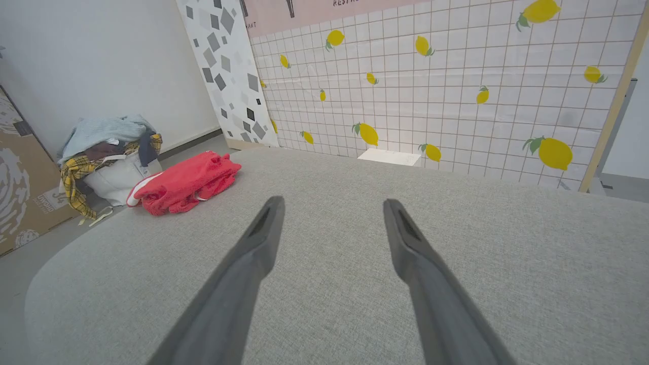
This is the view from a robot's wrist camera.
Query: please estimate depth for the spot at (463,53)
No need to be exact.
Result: 69 cm.
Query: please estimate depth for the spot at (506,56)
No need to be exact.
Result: 63 cm.
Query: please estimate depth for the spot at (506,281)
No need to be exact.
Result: 21 cm.
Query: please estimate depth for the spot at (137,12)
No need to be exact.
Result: 151 cm.
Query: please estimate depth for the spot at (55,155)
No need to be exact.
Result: 139 cm.
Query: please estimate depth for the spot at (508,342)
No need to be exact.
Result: 17 cm.
